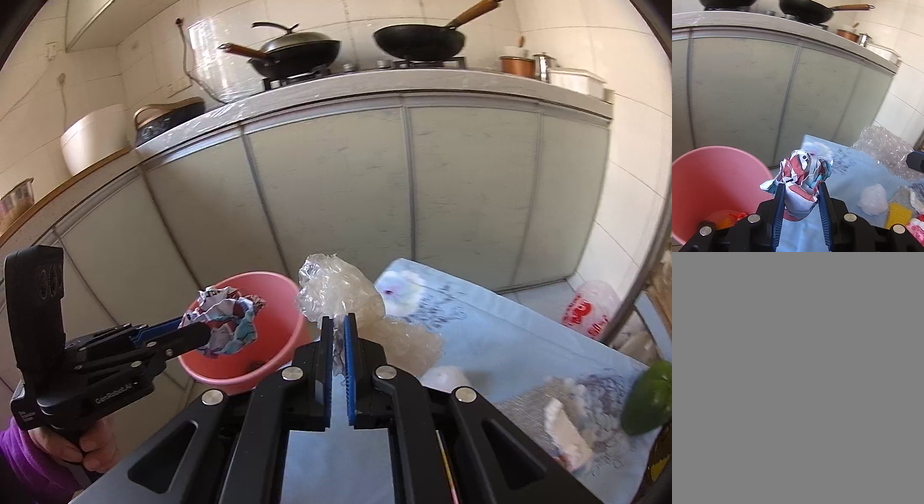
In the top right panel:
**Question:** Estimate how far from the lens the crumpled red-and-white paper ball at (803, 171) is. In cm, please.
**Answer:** 12.4

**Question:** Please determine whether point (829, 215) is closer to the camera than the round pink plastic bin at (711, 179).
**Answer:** yes

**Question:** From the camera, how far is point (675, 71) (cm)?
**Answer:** 39.6

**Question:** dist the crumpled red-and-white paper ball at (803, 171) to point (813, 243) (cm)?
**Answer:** 15.9

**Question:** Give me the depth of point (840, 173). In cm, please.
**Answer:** 34.7

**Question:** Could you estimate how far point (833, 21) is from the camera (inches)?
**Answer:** 44.4

